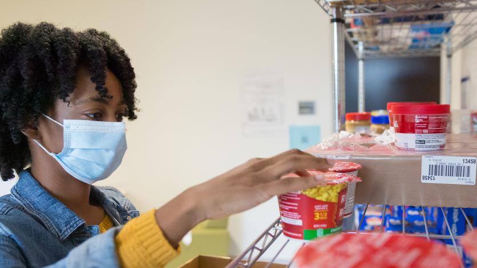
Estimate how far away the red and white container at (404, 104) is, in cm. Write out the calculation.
Edge pixels: (389, 125), (436, 103)
Actual span ≈ 13.7 cm
Span in pixels = √((436 - 389)² + (125 - 103)²) = 52 px
Focal length ≈ 440 px
Distance = focal length × actual span / span in pixels = 440 × 13.7 / 52 = 115.9 cm
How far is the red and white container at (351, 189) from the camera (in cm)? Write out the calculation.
Edge pixels: (353, 162), (344, 217)
Actual span ≈ 10.5 cm
Span in pixels = √((353 - 344)² + (217 - 162)²) = 56 px
Distance = focal length × actual span / span in pixels = 440 × 10.5 / 56 = 82.5 cm
